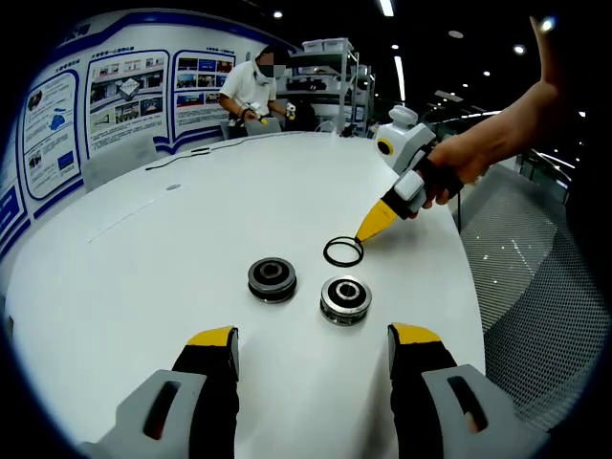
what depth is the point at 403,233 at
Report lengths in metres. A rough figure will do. about 0.27 m
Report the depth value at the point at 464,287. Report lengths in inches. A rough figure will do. about 7 in
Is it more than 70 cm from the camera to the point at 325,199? no
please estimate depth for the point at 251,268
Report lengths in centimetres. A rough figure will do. about 17 cm
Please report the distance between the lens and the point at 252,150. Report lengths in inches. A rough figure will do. about 30 in
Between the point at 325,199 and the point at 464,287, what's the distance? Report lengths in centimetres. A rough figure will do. about 26 cm
